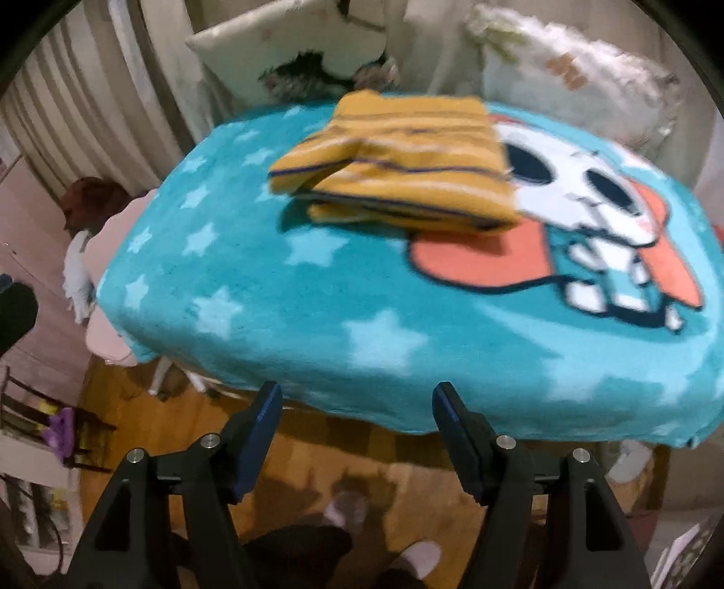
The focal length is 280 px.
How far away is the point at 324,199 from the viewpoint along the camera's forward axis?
0.775ft

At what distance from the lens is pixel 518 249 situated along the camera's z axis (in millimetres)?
221

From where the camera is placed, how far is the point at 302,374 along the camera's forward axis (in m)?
0.23

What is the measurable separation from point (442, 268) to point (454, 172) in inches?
3.19

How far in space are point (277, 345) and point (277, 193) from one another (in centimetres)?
13.7

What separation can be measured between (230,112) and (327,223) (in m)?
0.53

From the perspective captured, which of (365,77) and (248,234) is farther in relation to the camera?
(365,77)

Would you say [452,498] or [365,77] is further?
[452,498]

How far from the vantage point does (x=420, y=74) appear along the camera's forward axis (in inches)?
15.91

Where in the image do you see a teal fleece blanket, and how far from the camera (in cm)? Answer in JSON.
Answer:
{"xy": [271, 308], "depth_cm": 22.8}

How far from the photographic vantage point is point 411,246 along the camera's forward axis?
23.6cm

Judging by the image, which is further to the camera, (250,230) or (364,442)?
(364,442)

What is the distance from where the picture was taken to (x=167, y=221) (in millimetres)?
329

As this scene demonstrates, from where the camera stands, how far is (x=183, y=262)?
0.28 metres

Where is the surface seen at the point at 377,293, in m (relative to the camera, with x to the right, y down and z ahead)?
(0.016, -0.013, 0.219)

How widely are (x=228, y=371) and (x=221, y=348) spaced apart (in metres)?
0.05

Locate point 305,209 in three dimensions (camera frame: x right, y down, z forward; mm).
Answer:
(-56, -108, 282)

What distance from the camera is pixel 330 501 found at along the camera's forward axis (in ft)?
2.50
